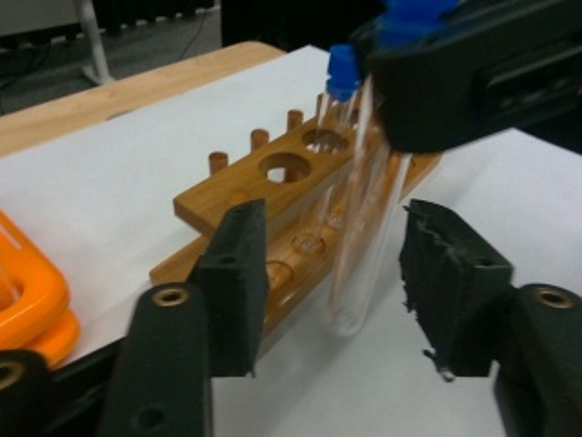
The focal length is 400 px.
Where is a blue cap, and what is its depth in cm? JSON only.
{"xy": [341, 68], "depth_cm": 16.5}
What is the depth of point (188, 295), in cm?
7.3
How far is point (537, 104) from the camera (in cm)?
8.0
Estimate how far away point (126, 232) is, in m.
0.25
